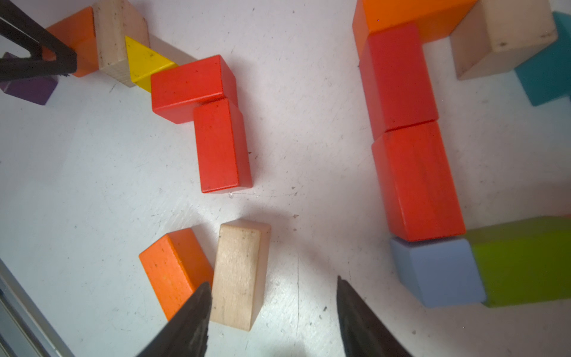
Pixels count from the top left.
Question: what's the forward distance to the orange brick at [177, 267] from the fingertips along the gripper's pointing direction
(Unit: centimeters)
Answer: Roughly 3.7 centimeters

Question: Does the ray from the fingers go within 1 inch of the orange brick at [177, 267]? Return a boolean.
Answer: False

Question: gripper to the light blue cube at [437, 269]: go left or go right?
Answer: Right

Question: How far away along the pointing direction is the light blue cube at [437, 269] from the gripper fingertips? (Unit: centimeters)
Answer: Roughly 1.3 centimeters

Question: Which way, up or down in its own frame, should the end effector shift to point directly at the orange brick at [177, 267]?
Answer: Down

